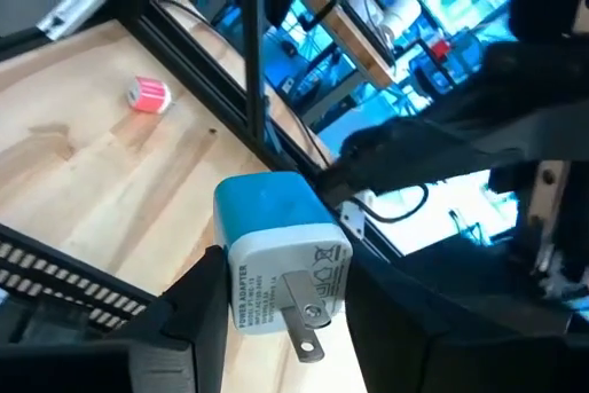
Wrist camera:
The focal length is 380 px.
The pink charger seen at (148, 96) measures 4.3 cm across.
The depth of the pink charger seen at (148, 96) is 39.4 cm.
